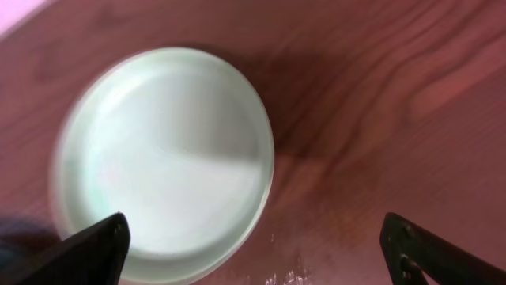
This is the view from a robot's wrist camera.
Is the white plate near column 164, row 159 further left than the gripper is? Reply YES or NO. YES
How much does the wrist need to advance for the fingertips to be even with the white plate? roughly 12.3 cm
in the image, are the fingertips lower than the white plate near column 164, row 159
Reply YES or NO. YES
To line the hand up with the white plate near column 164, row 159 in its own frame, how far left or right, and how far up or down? left: 7.6 cm, down: 3.5 cm
